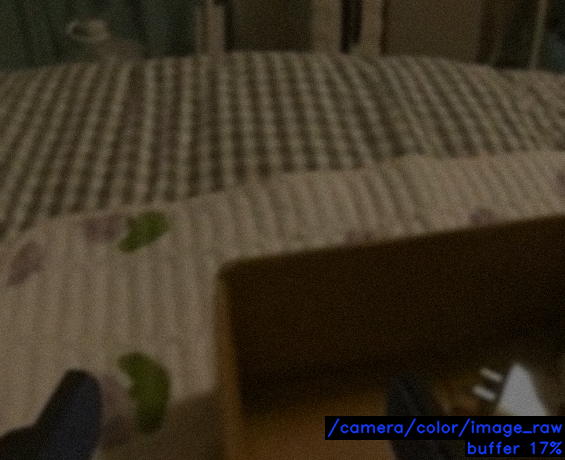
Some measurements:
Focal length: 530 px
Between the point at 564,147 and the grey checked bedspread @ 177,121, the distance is 14 inches.
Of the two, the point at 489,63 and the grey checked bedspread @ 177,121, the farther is the point at 489,63.
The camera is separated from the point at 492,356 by 12 inches.
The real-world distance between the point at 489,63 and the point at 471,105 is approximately 79 inches.
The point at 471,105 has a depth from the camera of 19 inches.
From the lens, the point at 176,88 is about 19 inches away.
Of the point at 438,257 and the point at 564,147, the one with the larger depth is the point at 564,147.
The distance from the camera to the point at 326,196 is 15 inches.
